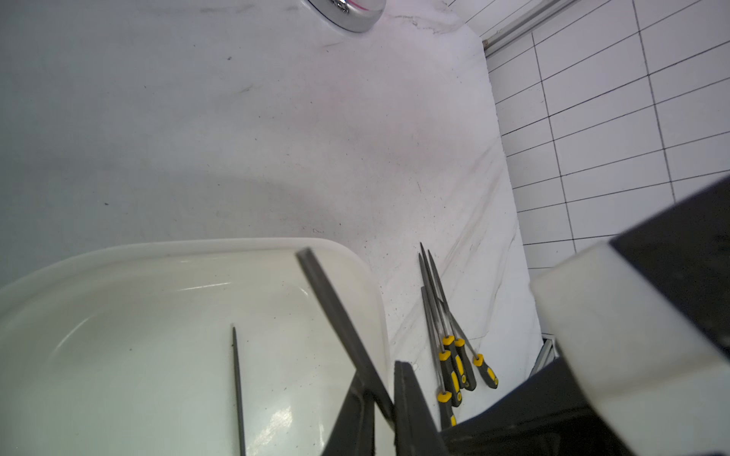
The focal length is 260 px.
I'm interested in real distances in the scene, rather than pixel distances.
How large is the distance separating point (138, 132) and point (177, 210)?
0.151ft

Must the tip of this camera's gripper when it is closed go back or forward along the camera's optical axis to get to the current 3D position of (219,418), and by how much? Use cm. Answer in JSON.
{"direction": "forward", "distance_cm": 5.8}

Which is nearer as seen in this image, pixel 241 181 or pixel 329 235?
pixel 241 181

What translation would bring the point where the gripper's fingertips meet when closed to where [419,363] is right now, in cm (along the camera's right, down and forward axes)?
(5.2, 9.8, 20.4)

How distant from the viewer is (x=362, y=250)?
26.2 cm

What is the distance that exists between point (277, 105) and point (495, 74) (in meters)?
0.643

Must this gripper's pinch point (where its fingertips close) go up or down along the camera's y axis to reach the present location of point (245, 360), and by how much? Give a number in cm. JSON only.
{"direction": "down", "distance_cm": 3.1}

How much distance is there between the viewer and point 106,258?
130mm

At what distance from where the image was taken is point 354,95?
0.286m

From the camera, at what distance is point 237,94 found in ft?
0.630

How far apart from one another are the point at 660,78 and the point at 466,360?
1.989 feet

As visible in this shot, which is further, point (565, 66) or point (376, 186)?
point (565, 66)

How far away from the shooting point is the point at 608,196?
54.3 cm

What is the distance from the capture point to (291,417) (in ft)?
0.601

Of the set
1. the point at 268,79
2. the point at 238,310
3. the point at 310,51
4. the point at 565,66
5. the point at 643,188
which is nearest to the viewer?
the point at 238,310

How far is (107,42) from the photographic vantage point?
0.472 ft

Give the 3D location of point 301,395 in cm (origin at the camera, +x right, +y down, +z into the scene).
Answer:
(-5.4, 11.8, 19.1)

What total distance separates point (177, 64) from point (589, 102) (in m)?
0.714

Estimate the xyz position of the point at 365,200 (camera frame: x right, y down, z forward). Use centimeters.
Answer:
(-0.9, -2.7, 27.5)

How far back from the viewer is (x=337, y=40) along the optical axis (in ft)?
0.914

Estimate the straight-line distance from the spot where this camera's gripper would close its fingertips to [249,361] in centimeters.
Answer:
11.6

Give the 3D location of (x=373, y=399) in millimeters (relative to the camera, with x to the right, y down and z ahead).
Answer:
(0, 47, 74)

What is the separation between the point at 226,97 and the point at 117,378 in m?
0.171

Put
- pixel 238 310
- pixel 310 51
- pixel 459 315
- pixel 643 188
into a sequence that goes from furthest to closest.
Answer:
pixel 643 188 → pixel 459 315 → pixel 310 51 → pixel 238 310

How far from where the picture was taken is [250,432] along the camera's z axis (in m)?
0.164

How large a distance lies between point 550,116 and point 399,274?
560 mm
